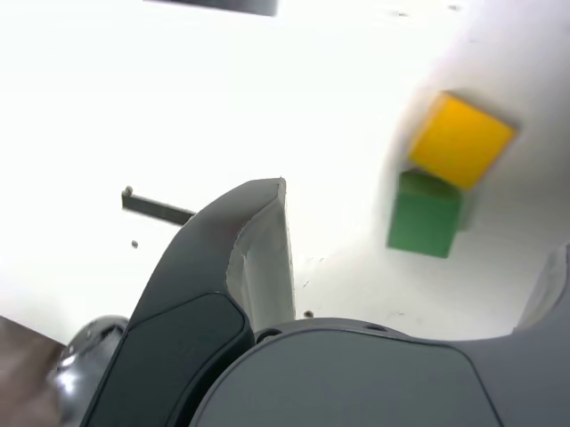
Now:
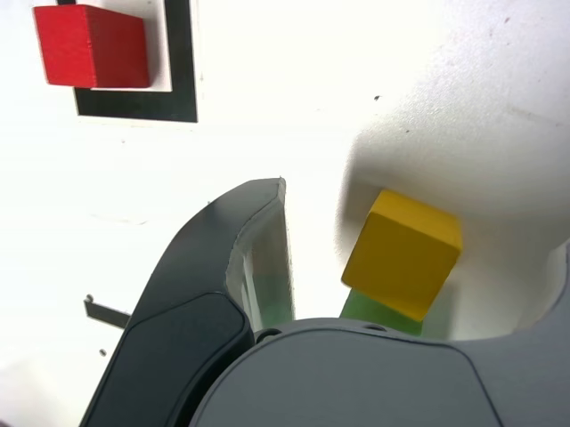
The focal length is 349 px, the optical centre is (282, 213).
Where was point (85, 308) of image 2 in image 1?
[121, 201]
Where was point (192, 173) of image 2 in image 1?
[263, 67]
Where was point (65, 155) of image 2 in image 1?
[123, 41]
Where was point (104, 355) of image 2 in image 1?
[137, 248]
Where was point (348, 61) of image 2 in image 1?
out of view
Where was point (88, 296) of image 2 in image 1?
[127, 188]
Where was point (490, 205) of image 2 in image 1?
[526, 108]
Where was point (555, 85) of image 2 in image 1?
out of view
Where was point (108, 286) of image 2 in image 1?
[151, 178]
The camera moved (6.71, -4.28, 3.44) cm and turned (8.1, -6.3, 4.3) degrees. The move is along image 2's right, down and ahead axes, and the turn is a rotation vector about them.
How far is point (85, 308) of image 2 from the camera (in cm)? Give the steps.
Same point in image 1: (121, 201)
Lens distortion: small
Without the rotation = (121, 201) rotated by (-8.1, 6.3, -4.3) degrees = (166, 260)
Disparity in x = 166 - 85 = 81 px
Pixels from centre = 166 - 282 = -116 px
Depth = (focal length * move right - pixels from centre * move ahead) / disparity = (349 * 6.71 - (-116) * 3.44) / 81 = (2341.79 - (-399.04)) / 81 = 2740.83 / 81 = 33.8 cm
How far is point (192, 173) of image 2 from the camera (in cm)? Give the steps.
Same point in image 1: (263, 67)
Lens distortion: small
Without the rotation = (263, 67) rotated by (-8.1, 6.3, -4.3) degrees = (293, 123)
Disparity in x = 293 - 192 = 101 px
Pixels from centre = 293 - 282 = 11 px
Depth = (focal length * move right - pixels from centre * move ahead) / disparity = (349 * 6.71 - 11 * 3.44) / 101 = (2341.79 - 37.84) / 101 = 2303.95 / 101 = 22.8 cm
